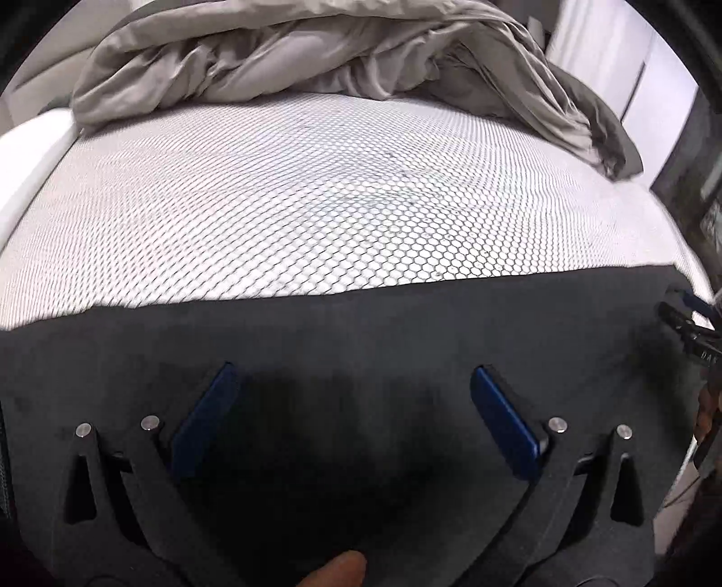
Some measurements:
Say the depth of the surface at (552, 139). Give it in centimeters. Answer: 50.9 centimeters
I need to know: is the surface at (222, 107) nearer the camera than the surface at (130, 220) is? Return a boolean. Answer: False
Depth order question: does the surface at (393, 166) come after the surface at (355, 79) going away from the camera? Return a boolean. Answer: False
How far off is the surface at (478, 165) from the surface at (393, 166) in centimeters? Answer: 14.5 centimeters
Is the gap between the camera and the surface at (478, 165) smaller than 80 centimeters? Return a boolean. Answer: True
